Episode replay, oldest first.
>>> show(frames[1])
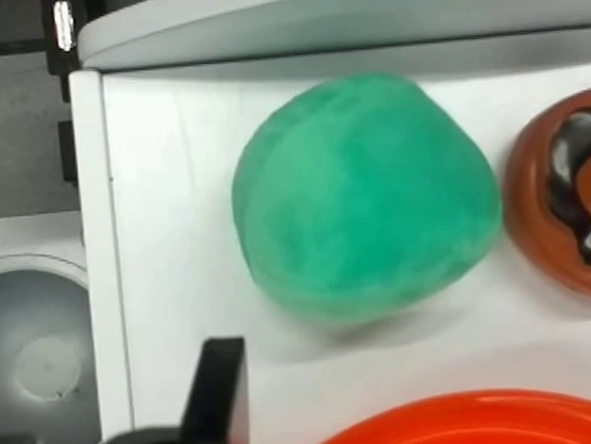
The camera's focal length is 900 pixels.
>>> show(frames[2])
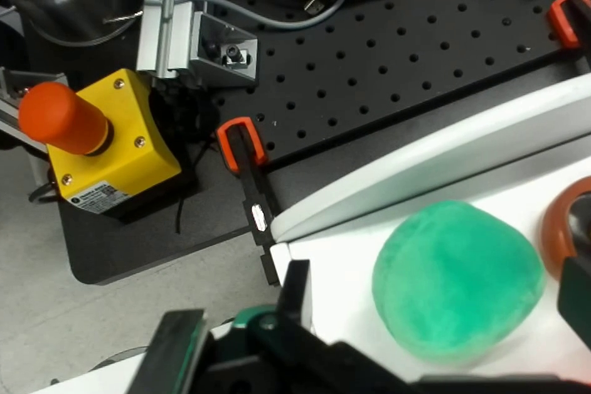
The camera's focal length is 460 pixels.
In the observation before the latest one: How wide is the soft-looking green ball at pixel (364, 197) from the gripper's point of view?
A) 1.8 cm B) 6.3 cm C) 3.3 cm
B)
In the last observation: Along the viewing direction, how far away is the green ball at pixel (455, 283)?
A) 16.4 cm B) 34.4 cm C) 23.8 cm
A)
